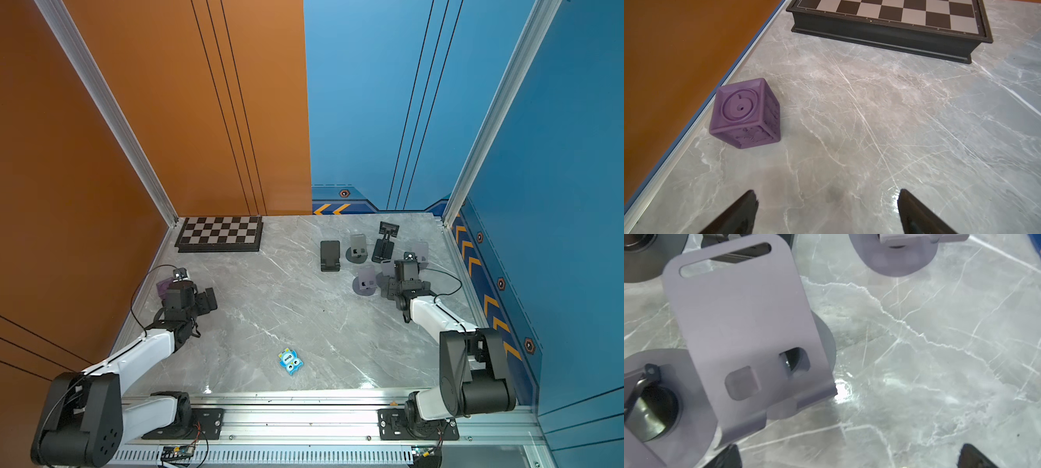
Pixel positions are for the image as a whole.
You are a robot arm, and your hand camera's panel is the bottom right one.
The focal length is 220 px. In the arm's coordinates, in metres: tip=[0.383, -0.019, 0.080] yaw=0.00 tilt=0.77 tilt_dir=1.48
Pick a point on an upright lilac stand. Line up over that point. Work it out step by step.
Upright lilac stand: pixel (746, 328)
Spot straight below the gripper: (843, 435)
Gap right in the picture ~ -0.052 m
Gap up in the picture ~ 0.052 m
Picture right, in the arm's axes = (cos(yaw), sin(yaw)) = (cos(0.00), sin(0.00)) = (1.000, 0.000)
Picture up, in the arm's axes = (-sin(yaw), cos(yaw)) = (0.000, 1.000)
Move = gap right * picture right + gap up * picture up = -0.052 * (1.000, 0.000) + 0.052 * (0.000, 1.000) = (-0.052, 0.052) m
New position = tip + move = (0.383, -0.019) + (-0.052, 0.052) = (0.331, 0.033) m
Distance to move = sqrt((-0.052)**2 + 0.052**2) = 0.074 m
Lined up before moving (within 0.02 m)? 0.074 >= 0.02, so no
